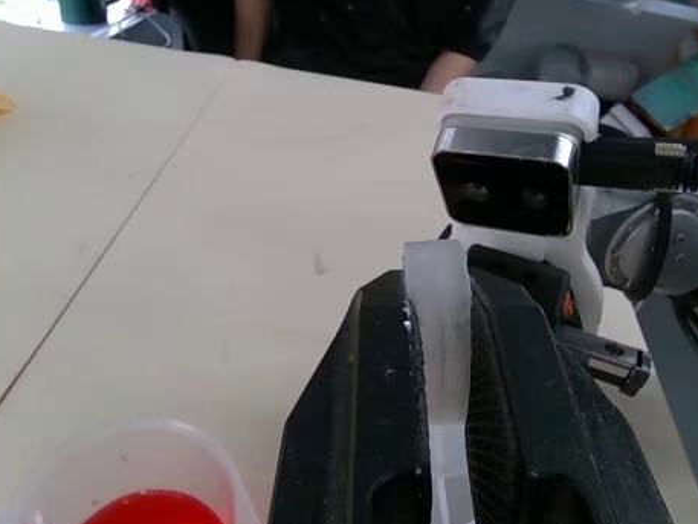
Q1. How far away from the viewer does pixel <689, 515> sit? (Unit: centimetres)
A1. 31.6 centimetres

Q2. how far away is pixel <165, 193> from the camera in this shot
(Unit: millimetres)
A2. 476 millimetres

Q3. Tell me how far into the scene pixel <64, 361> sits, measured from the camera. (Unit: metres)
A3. 0.345 metres

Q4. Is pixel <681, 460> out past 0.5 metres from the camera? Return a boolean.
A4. False

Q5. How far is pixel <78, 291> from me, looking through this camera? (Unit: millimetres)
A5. 386 millimetres

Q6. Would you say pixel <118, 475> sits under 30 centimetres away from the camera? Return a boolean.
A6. True

